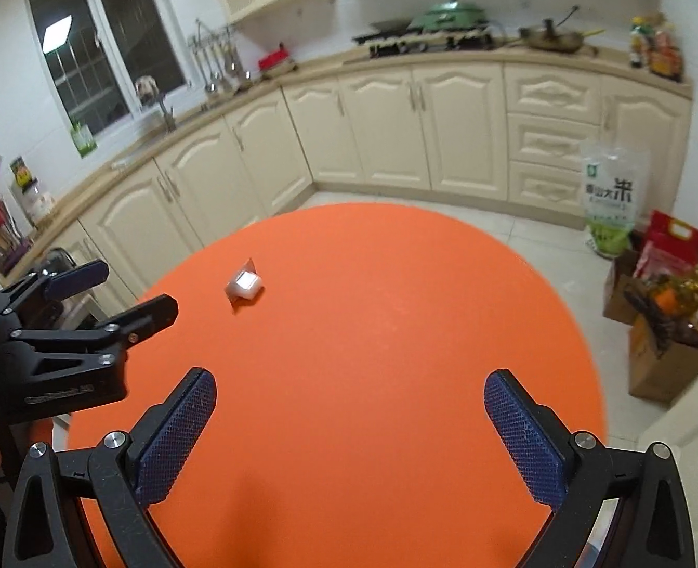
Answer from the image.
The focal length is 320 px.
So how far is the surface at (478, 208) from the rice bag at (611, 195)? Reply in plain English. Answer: About 69 centimetres apart.
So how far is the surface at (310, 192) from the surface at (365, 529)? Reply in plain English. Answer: About 200 centimetres apart.
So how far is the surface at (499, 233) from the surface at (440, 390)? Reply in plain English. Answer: About 133 centimetres apart.
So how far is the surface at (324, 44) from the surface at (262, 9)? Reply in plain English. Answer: About 51 centimetres apart.
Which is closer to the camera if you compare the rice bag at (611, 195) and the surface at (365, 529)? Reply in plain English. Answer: The closer one is the surface at (365, 529).
